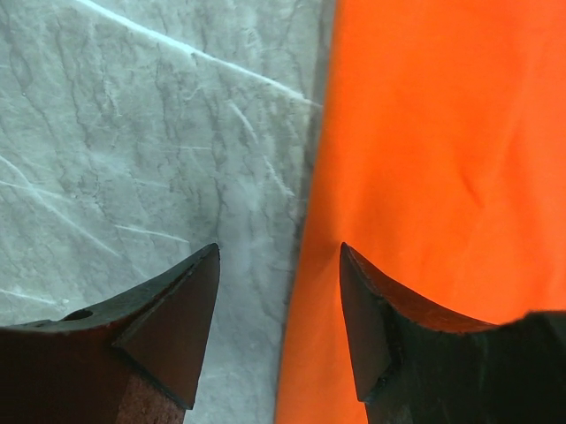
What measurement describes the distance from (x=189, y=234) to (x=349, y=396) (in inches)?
5.27

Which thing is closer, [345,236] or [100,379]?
[100,379]

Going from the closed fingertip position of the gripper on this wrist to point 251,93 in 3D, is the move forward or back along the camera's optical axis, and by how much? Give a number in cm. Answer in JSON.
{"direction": "back", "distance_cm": 1.8}

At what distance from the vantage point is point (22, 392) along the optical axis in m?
0.046

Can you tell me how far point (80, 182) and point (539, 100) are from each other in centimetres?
19.1

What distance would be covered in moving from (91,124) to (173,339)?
87mm

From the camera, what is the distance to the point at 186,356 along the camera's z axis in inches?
4.07

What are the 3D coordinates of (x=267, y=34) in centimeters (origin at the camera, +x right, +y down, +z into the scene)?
(-0.8, -6.3, 12.3)

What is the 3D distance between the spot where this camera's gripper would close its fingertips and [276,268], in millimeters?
18

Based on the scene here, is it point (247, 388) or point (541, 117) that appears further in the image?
point (247, 388)

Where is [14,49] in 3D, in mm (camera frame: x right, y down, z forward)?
(-93, -54, 116)

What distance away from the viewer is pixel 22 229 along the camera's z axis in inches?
5.57

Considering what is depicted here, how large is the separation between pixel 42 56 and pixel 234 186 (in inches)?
3.15

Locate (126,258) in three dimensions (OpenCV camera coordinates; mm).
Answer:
(-72, 21, 153)

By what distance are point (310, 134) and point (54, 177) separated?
0.336 ft

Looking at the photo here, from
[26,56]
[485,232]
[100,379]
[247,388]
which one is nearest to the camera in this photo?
[100,379]

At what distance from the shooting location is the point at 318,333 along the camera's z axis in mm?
180

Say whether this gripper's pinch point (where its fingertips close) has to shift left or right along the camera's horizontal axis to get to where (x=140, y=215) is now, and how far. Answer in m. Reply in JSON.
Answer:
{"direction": "left", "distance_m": 0.058}

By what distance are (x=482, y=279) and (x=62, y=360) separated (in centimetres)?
18.6

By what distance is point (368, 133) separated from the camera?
0.141 metres

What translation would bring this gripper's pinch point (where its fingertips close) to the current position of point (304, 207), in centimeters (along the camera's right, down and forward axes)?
(1.2, -2.0, 0.5)

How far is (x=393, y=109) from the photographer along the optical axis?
13.8cm

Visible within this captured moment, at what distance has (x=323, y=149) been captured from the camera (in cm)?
14.2

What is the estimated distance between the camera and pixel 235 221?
0.152 meters

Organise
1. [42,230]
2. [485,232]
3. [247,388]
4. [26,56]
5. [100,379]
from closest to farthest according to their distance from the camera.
[100,379] → [26,56] → [42,230] → [485,232] → [247,388]

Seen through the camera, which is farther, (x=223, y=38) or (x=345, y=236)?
(x=345, y=236)

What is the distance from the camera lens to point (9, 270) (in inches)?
5.84
